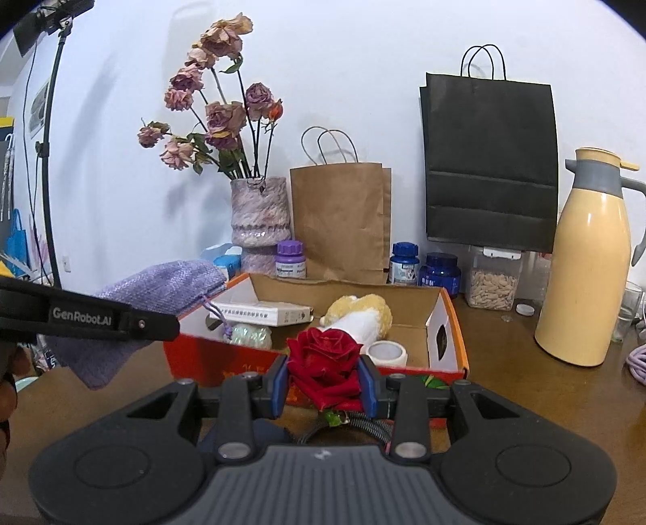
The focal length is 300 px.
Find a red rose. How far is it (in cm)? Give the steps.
Location: (321, 363)
Opposite edges: (323, 331), (325, 408)
Span in pixels = √((325 − 323)² + (408 − 331)²) = 77 px
True span ≈ 3.6 cm
Distance = focal length × true span / span in pixels = 300 × 3.6 / 77 = 14.0 cm
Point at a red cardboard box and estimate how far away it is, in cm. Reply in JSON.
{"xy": [424, 321], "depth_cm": 45.2}
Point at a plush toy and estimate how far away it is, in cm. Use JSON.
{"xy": [366, 318], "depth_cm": 36.5}
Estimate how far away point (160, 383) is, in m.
0.317
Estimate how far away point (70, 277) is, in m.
1.165
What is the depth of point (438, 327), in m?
0.381
